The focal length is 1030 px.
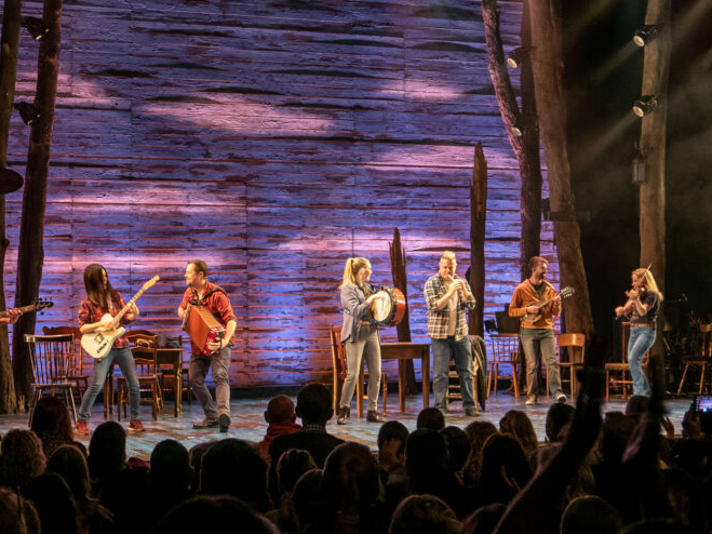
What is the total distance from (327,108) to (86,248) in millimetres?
3766

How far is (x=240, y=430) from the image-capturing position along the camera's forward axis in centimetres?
953

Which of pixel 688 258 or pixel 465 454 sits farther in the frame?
pixel 688 258

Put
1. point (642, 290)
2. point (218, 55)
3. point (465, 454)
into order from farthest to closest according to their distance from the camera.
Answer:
point (218, 55)
point (642, 290)
point (465, 454)

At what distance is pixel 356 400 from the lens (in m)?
11.8

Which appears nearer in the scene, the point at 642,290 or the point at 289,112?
the point at 642,290

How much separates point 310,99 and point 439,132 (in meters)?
1.90

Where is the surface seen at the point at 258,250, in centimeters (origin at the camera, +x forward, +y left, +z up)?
(1383, 131, 23)

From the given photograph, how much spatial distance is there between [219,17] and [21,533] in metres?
12.4

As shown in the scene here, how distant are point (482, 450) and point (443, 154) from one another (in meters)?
10.7

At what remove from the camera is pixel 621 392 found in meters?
13.8

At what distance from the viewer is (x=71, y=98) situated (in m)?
13.1

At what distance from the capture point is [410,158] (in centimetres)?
1441

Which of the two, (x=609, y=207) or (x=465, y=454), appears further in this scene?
(x=609, y=207)

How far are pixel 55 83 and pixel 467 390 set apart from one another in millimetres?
6083

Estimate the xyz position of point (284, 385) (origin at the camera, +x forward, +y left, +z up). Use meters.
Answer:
(13.97, 0.97, -1.60)

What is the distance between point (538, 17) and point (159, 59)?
5.05 metres

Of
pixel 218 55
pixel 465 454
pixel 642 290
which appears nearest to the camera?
pixel 465 454

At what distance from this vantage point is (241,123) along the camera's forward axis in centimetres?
1371

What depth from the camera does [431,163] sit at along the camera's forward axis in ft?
47.6

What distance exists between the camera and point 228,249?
539 inches

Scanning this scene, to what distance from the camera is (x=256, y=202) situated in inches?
543

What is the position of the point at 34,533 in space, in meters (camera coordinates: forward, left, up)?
(2.73, 0.86, -0.71)
